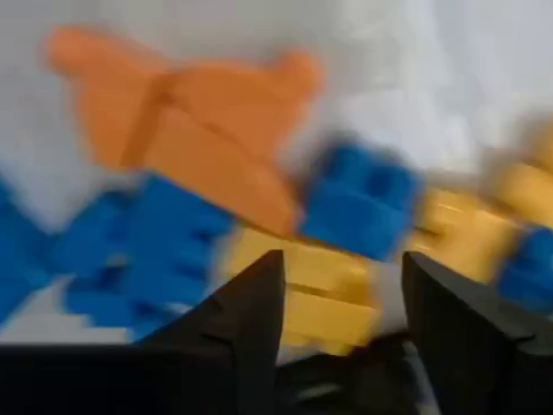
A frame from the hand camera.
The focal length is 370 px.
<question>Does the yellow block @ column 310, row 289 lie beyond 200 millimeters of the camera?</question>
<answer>Yes</answer>
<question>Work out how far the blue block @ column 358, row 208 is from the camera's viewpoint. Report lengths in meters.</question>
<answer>0.223 meters</answer>
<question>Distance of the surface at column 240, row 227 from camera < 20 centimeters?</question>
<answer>No</answer>
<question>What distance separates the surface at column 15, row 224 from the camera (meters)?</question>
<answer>0.266 meters</answer>
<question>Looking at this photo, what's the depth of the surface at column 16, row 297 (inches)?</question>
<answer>11.0 inches</answer>
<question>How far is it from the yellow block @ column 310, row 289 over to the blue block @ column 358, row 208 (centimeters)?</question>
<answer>6.9 centimeters</answer>
